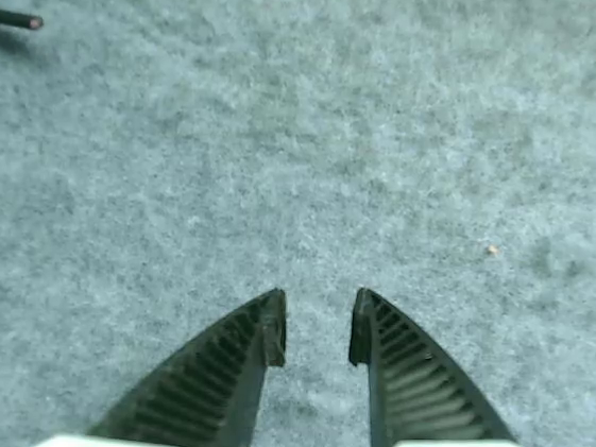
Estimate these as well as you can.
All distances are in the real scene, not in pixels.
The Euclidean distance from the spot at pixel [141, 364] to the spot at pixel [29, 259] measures 0.046 m.
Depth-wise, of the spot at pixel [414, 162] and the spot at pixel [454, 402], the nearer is the spot at pixel [454, 402].
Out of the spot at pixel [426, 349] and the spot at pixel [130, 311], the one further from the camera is the spot at pixel [130, 311].
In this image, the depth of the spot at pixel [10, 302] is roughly 0.147 m.
